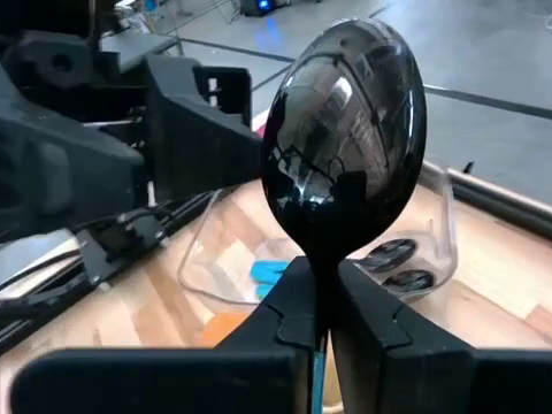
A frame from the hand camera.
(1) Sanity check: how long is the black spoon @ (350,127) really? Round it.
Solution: 6 cm
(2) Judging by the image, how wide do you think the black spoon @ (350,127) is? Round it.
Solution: 4 cm
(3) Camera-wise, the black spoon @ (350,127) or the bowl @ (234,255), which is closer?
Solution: The black spoon
